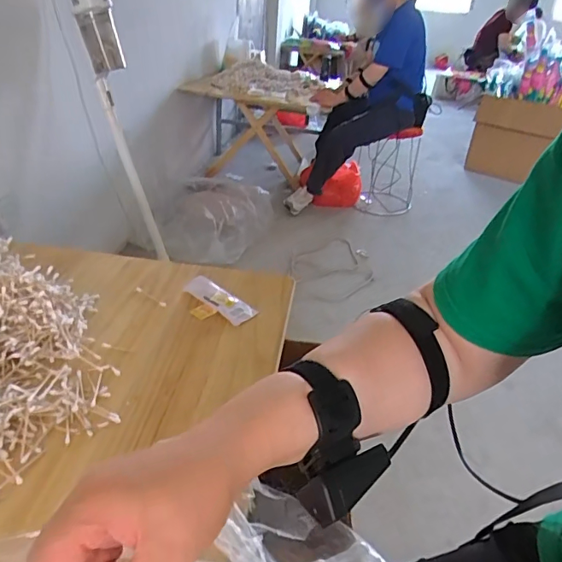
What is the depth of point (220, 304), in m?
0.767
